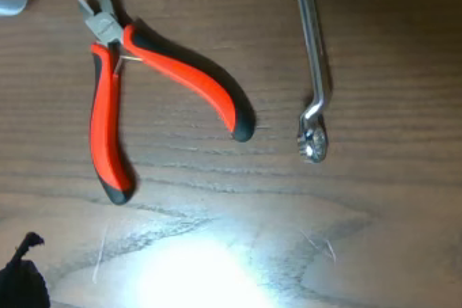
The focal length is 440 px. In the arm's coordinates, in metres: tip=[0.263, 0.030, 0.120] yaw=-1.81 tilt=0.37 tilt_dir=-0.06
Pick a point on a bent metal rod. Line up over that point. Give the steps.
Bent metal rod: pixel (307, 29)
Spot straight below the gripper: (272, 187)
Gap right in the image ≈ 0.018 m
Gap up in the image ≈ 0.079 m
Image right, in the arm's axes = (cos(yaw), sin(yaw)) = (cos(-1.81), sin(-1.81)) = (-0.237, -0.972)
Image up, in the arm's axes = (-sin(yaw), cos(yaw)) = (0.972, -0.237)
Move = gap right · image right + gap up · image up = 0.018 · (-0.237, -0.972) + 0.079 · (0.972, -0.237) = (0.073, -0.036) m
New position = tip + move = (0.263, 0.030) + (0.073, -0.036) = (0.336, -0.006) m
Distance to move = √(0.073² + (-0.036)²) = 0.081 m
Lined up before moving (within 0.02 m)? 0.081 ≥ 0.02, so no
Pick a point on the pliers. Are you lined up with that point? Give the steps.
Pliers: pixel (182, 71)
Spot straight below the gripper: (272, 187)
Gap right in the image ≈ -0.043 m
Gap up in the image ≈ 0.058 m
Image right, in the arm's axes = (cos(yaw), sin(yaw)) = (cos(-1.81), sin(-1.81)) = (-0.237, -0.972)
Image up, in the arm's axes = (-sin(yaw), cos(yaw)) = (0.972, -0.237)
Move = gap right · image right + gap up · image up = -0.043 · (-0.237, -0.972) + 0.058 · (0.972, -0.237) = (0.067, 0.028) m
New position = tip + move = (0.263, 0.030) + (0.067, 0.028) = (0.330, 0.058) m
Distance to move = √(0.067² + 0.028²) = 0.073 m
Lined up (within 0.02 m)? 0.073 ≥ 0.02, so no
